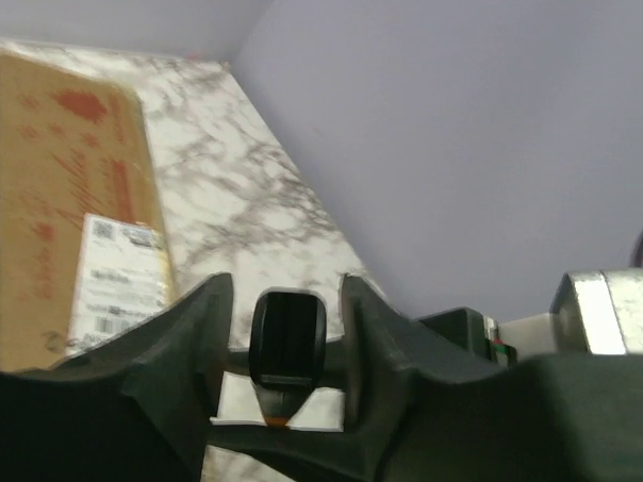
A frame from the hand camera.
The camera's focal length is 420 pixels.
Does the box at (60, 154) lie on the left-hand or right-hand side of the gripper?
left
how far is the box at (60, 154) in front of gripper along the direction its pointing
Give it in centimetres.
21.7
